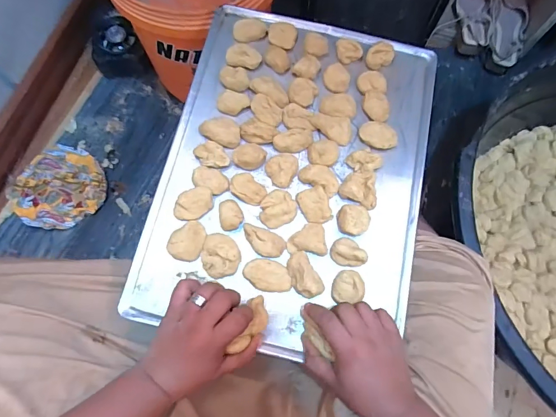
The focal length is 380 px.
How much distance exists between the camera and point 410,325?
0.458 m

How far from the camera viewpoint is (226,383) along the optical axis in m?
0.470

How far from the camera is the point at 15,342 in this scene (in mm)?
378

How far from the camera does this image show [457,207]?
574 mm

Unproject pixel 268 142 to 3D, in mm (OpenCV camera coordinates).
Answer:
(-12, -87, 502)

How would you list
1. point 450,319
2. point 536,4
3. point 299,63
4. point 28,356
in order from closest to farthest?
point 28,356 < point 450,319 < point 299,63 < point 536,4

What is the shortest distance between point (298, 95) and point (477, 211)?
518mm

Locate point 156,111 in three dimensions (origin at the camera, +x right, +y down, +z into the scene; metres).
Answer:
(-0.288, -0.229, 0.901)

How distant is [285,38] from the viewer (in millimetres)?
539

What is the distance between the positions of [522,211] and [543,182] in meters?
0.082

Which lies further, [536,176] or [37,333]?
[536,176]

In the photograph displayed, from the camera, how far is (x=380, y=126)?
508 mm

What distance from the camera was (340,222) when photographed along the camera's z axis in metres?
0.474

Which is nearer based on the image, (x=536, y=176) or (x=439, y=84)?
(x=536, y=176)

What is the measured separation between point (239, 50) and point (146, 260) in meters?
0.308

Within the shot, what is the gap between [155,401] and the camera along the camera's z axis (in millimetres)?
369

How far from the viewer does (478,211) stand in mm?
812

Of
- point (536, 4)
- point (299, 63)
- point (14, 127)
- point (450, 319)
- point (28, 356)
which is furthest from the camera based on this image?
point (536, 4)

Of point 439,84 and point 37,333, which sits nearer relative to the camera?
point 37,333

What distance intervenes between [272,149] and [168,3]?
546mm

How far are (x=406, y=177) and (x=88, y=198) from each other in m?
0.658

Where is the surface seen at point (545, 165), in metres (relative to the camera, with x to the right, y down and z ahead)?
(0.579, -0.094, 0.822)

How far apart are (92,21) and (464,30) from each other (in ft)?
2.858
